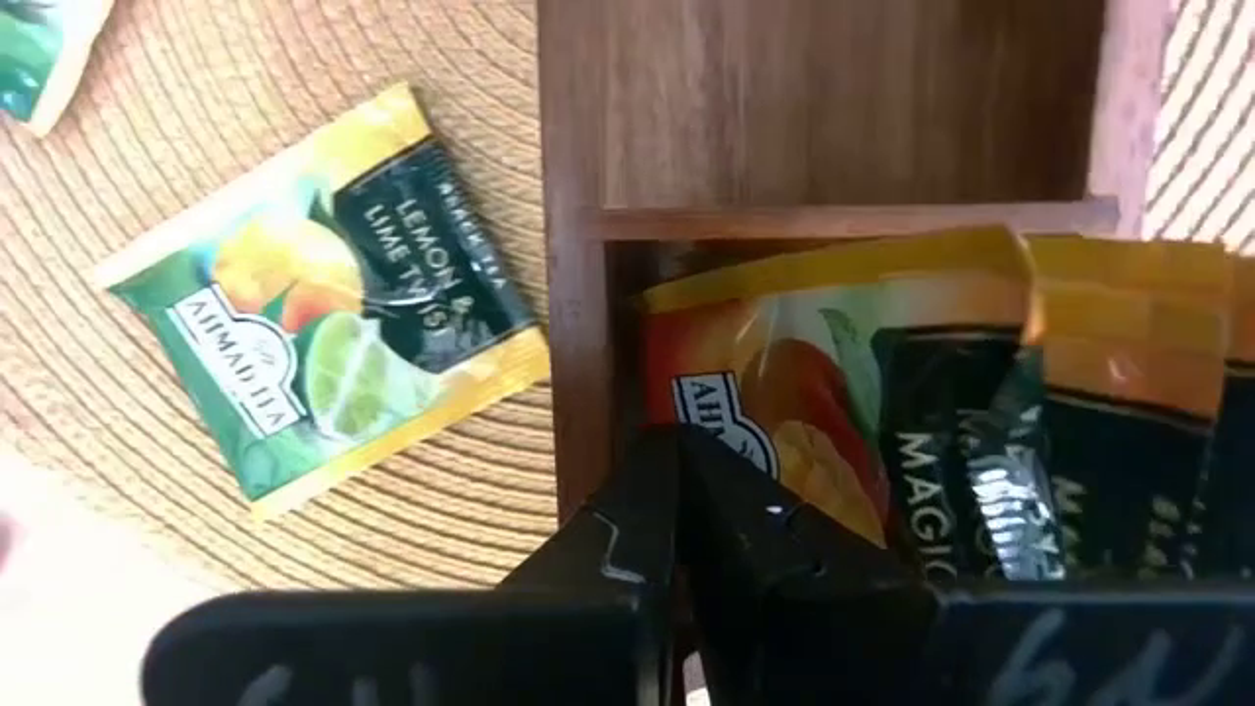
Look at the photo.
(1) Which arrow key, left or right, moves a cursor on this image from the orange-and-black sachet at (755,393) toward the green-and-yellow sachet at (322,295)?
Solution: left
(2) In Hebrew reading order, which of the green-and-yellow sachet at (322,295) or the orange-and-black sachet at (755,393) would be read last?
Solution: the green-and-yellow sachet
